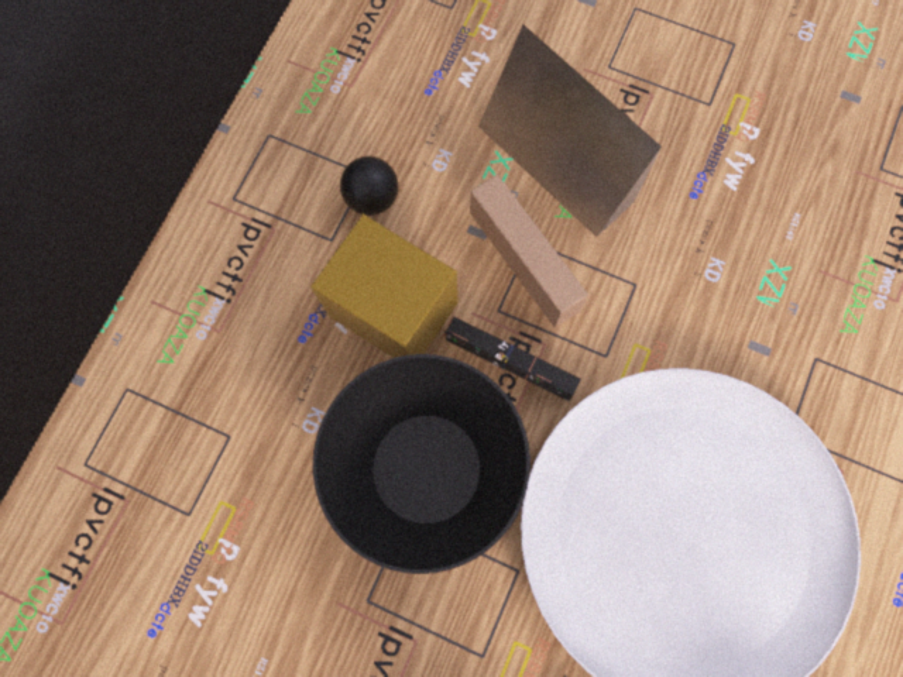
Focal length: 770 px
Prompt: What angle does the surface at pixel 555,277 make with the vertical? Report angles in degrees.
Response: 90 deg

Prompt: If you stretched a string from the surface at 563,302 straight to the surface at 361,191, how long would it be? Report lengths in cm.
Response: 16.1 cm

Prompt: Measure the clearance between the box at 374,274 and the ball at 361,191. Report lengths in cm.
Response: 2.3 cm

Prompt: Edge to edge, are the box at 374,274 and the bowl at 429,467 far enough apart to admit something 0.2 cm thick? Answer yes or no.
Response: Yes

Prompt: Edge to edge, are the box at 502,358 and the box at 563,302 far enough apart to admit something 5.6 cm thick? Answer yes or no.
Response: No

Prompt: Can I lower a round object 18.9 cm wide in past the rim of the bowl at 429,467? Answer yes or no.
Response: No

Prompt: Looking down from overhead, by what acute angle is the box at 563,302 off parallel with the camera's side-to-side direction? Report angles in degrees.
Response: 56 deg

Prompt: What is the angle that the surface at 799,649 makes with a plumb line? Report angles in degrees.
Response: 67 deg

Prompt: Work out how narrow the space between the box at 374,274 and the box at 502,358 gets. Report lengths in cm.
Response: 0.6 cm

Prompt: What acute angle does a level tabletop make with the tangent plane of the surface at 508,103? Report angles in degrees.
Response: 65 deg

